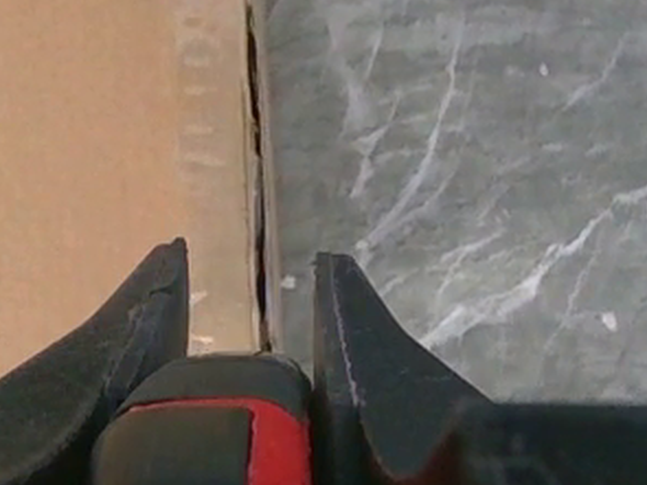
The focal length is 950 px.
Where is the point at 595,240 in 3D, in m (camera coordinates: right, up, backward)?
(0.079, 0.001, -0.281)

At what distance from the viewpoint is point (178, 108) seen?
22.3 cm

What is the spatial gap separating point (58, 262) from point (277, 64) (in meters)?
0.095

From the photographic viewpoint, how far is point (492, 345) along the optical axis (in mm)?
282

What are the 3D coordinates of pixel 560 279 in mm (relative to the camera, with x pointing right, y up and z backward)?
(69, -10, -281)

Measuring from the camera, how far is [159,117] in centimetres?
22.3

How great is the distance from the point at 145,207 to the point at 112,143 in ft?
0.056

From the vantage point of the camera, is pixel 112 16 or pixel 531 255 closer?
pixel 112 16

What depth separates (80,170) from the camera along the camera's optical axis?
22.3 centimetres

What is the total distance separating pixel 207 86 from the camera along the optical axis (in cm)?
22.4

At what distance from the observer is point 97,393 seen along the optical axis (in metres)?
0.089

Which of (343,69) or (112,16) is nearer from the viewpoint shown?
(112,16)

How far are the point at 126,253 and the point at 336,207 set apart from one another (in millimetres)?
78

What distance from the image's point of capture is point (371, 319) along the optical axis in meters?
0.112

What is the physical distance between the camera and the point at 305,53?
0.281 m

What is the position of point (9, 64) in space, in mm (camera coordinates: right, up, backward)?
(-75, 42, -222)

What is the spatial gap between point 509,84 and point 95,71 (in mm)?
124

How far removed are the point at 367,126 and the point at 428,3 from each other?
1.62 inches

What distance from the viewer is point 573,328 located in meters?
0.281

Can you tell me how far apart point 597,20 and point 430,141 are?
6.1 centimetres
